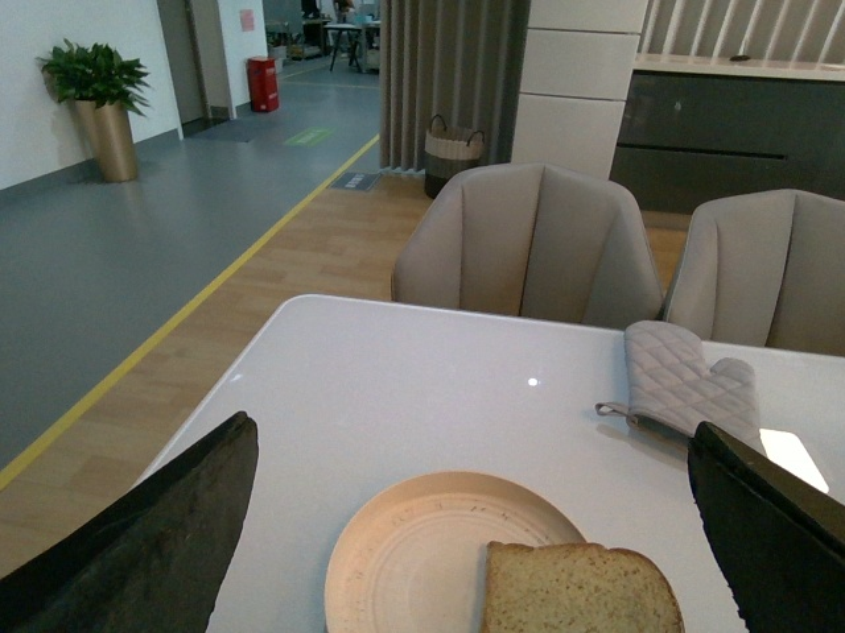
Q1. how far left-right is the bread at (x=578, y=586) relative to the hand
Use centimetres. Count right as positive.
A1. 11.1

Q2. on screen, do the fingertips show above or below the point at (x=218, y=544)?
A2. above

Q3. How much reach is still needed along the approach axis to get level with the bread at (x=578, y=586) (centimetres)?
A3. 16.6

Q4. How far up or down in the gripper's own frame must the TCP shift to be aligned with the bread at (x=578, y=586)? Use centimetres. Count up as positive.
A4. -30.1

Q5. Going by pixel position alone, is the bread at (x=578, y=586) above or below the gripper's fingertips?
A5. below

